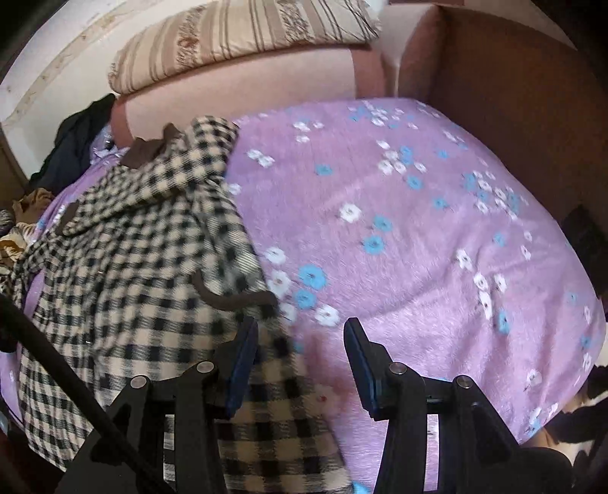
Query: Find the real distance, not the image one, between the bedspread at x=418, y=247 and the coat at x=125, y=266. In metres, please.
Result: 0.320m or so.
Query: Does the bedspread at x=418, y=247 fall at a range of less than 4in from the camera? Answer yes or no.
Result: no
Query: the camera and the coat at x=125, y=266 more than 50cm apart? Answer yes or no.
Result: no
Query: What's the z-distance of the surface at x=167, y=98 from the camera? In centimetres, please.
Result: Its depth is about 41.7cm.
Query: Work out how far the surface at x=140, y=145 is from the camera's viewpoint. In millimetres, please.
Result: Roughly 394mm.
